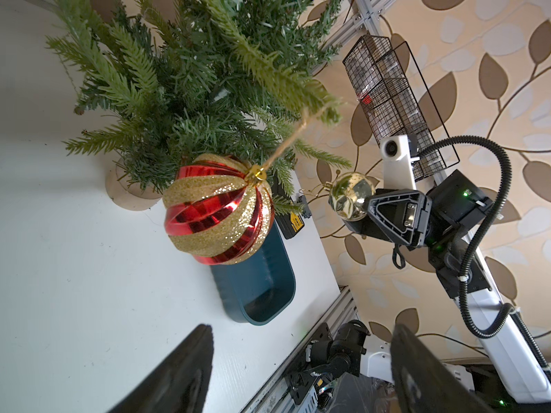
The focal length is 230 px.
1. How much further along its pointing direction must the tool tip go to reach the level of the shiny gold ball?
~20.0 centimeters
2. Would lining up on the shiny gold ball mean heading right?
yes
